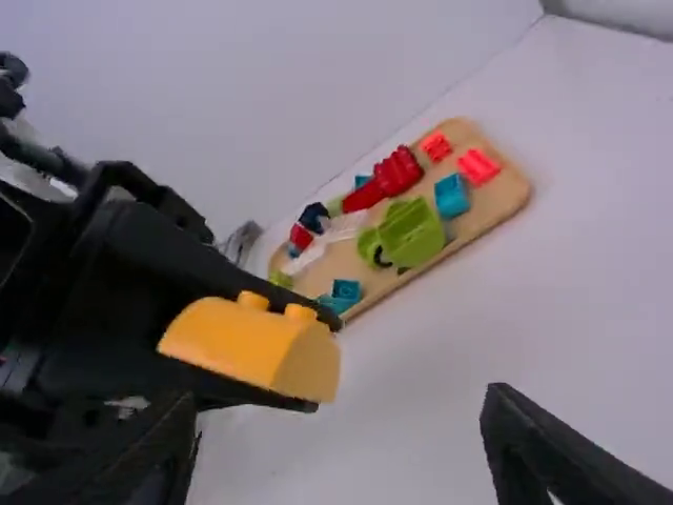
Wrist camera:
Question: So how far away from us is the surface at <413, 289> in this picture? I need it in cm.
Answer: 43.5 cm

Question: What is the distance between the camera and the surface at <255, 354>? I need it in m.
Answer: 0.096 m

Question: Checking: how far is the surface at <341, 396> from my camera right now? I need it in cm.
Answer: 40.5 cm

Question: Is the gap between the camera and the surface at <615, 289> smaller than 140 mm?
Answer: Nope

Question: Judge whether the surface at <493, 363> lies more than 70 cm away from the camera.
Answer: Nope

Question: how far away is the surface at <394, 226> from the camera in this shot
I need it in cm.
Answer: 46.4 cm

